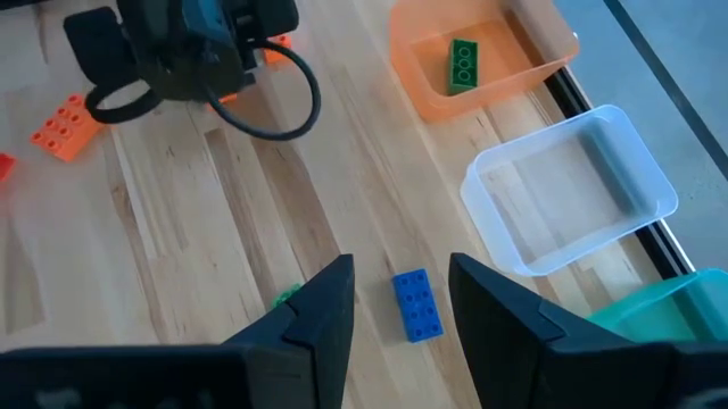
In camera coordinates, the blue block near (418, 306) has a depth of 14 in.
The vector from the green block near (462, 65) to the blue block near (418, 306) has a length of 11 in.
